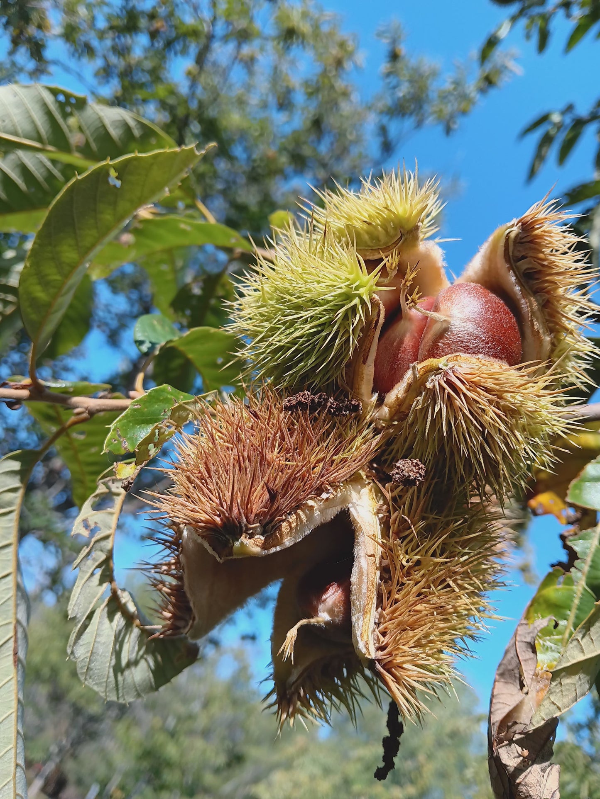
Is the cluster of chestnut burrs small enough across to fit a 20 centimeters opening? True or false?

true

How wide should I open the fingers to get around the reddish brown chestnut nut located at [471, 326]?

2.3 centimeters

How long is it, the cluster of chestnut burrs?

13.1 centimeters

What's the camera depth reading for the reddish brown chestnut nut located at [471, 326]?

17.8 centimeters

